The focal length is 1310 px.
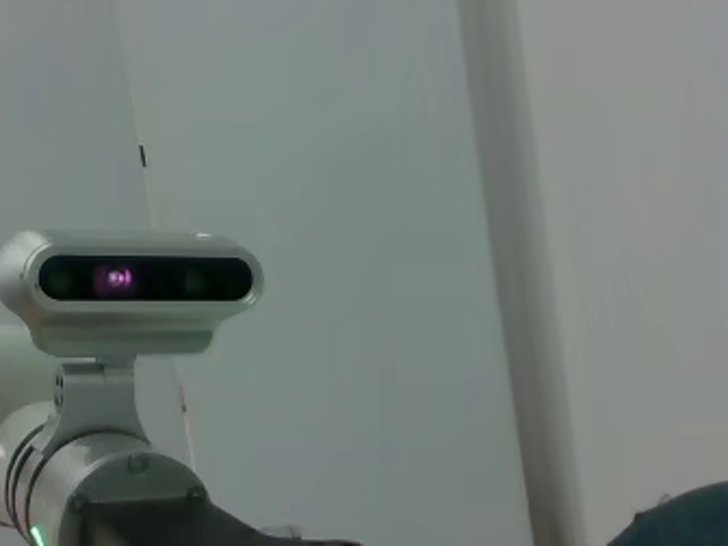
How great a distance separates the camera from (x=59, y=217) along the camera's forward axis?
1.426 meters

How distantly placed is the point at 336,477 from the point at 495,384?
19.7 cm

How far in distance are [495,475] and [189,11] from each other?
1.924 feet

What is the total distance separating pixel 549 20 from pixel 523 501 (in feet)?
1.696

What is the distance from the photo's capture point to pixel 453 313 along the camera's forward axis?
139.7cm

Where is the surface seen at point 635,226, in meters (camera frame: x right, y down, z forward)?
(0.218, -0.037, 1.080)

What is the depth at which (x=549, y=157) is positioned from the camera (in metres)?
1.234

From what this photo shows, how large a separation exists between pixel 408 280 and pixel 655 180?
16.18 inches

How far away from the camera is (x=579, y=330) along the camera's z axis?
1.239m

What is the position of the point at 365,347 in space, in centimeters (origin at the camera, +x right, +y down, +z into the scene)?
(0.1, 8.0, 139.9)

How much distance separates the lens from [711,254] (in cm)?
96.5

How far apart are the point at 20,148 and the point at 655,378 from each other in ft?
2.396

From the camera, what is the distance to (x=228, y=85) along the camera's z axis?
138.4 centimetres

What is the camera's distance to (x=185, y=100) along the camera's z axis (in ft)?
4.545

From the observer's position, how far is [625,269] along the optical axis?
111.5 centimetres

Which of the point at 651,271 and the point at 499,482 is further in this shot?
the point at 499,482

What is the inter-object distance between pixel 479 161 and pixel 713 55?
485mm

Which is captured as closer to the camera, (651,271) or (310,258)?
(651,271)

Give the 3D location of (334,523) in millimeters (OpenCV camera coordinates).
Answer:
(-31, 272, 1413)

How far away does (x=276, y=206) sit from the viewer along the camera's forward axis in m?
1.391

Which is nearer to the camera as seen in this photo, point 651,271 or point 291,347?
point 651,271
